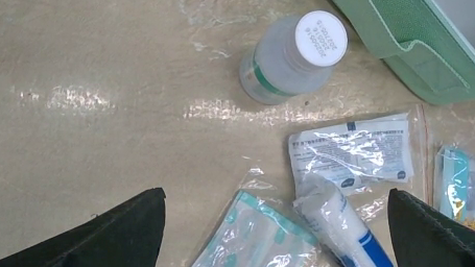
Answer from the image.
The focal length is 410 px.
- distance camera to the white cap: 0.203 metres.
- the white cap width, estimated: 0.027 metres.
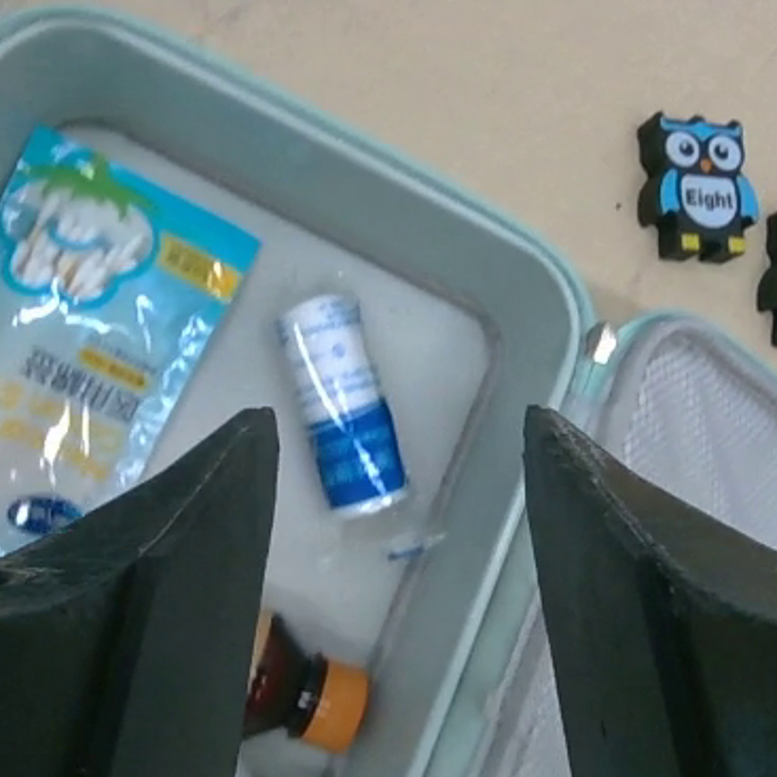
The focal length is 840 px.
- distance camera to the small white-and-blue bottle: 0.308 metres.
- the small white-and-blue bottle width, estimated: 0.029 metres.
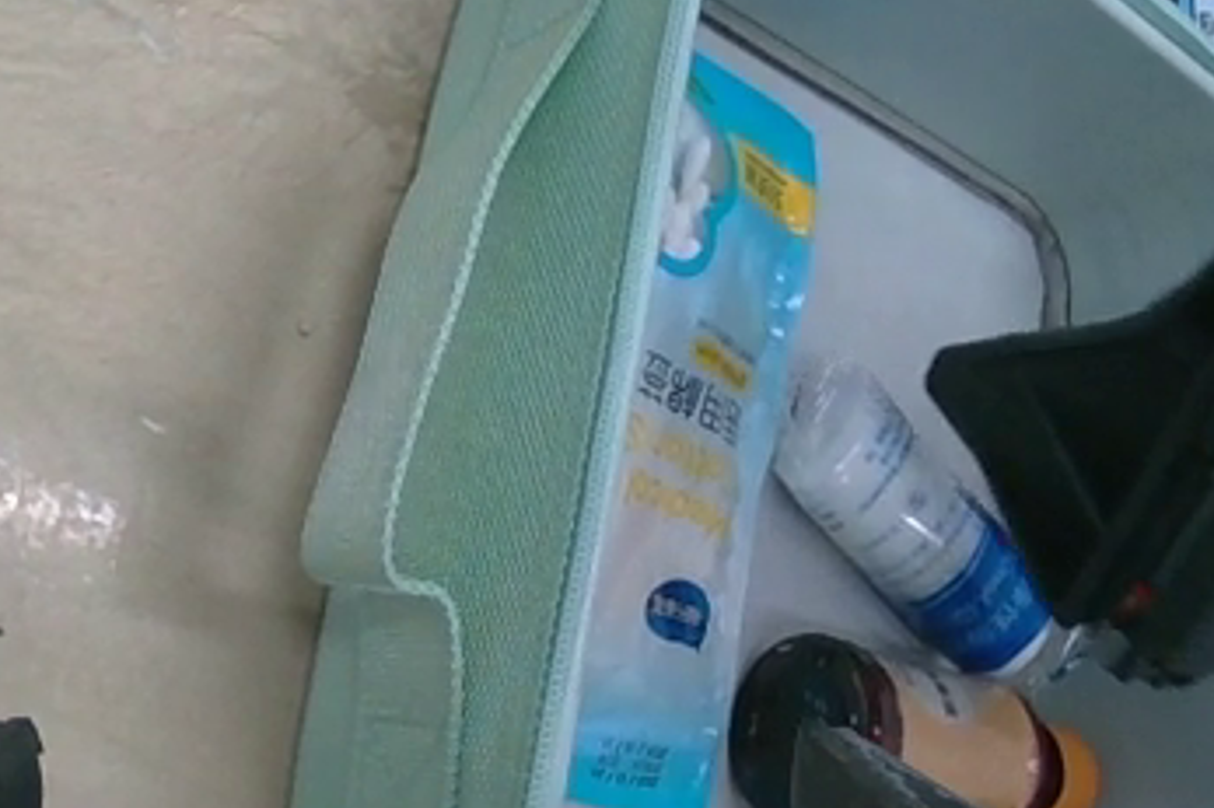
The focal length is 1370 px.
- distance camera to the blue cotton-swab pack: 0.309 metres.
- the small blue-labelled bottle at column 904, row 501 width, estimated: 0.033 metres.
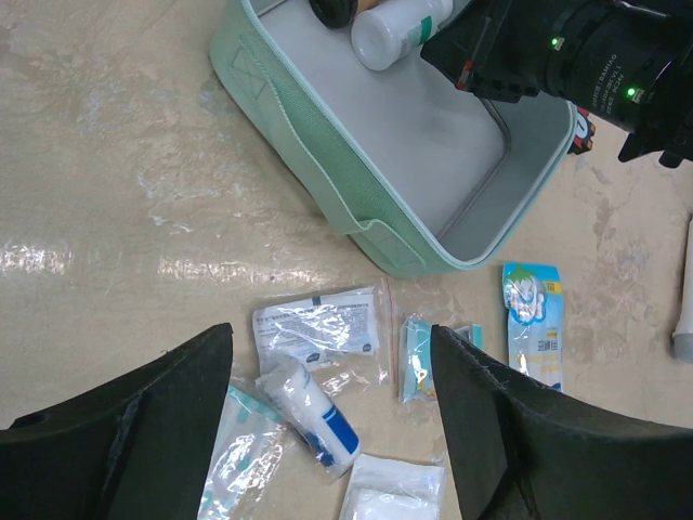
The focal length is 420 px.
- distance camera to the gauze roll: 0.279 metres.
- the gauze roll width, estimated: 0.030 metres.
